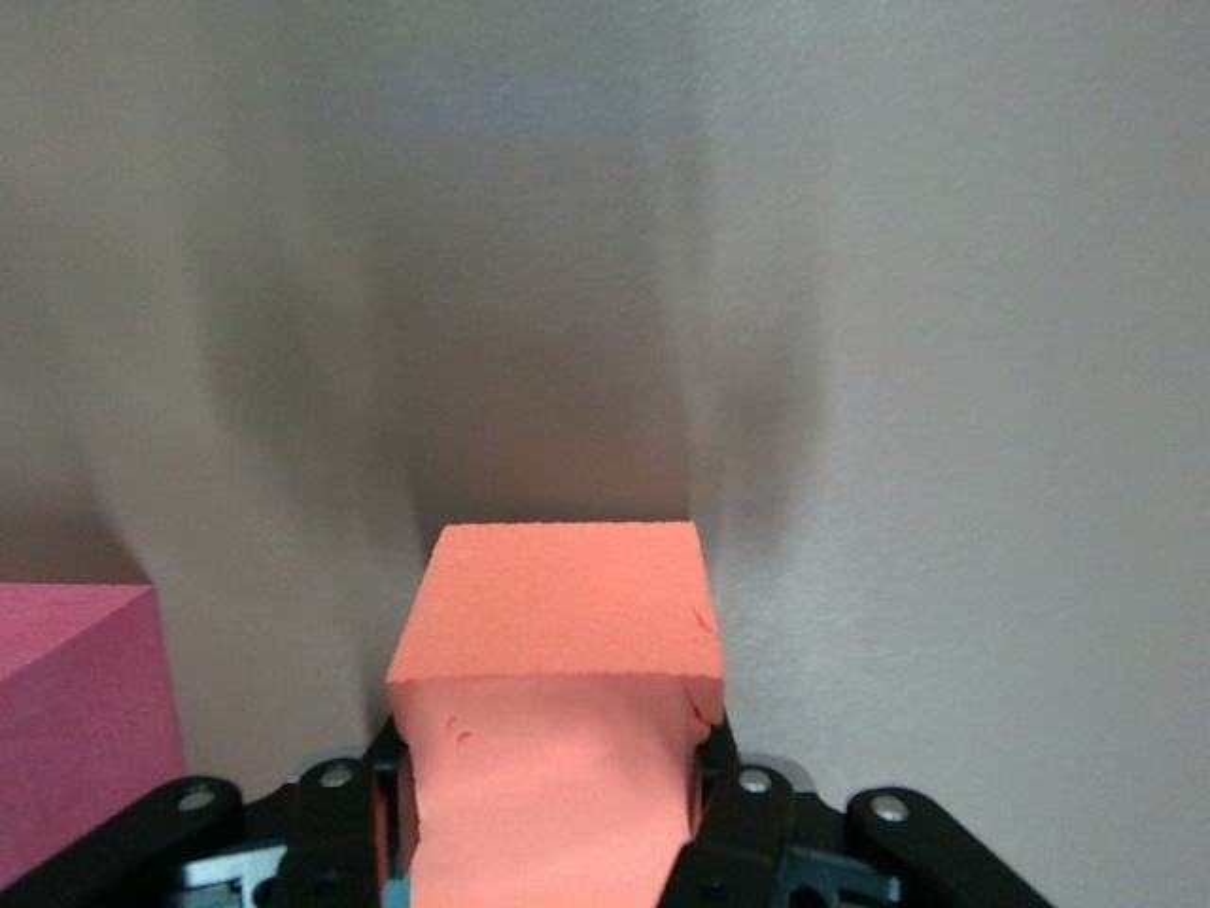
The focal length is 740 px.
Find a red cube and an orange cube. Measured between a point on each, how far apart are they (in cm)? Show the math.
Red cube: at (67, 719), depth ≈ 16.8 cm
Orange cube: at (560, 663), depth ≈ 12.2 cm
Gap across the image ≈ 12.0 cm
Depth gap = 16.8 - 12.2 = 4.6 cm
Distance = √(gap across the image² + depth gap²) = √(12.0² + 4.6²) = 12.9 cm
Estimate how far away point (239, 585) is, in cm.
19.3
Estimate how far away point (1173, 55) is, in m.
0.147
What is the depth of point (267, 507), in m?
0.187
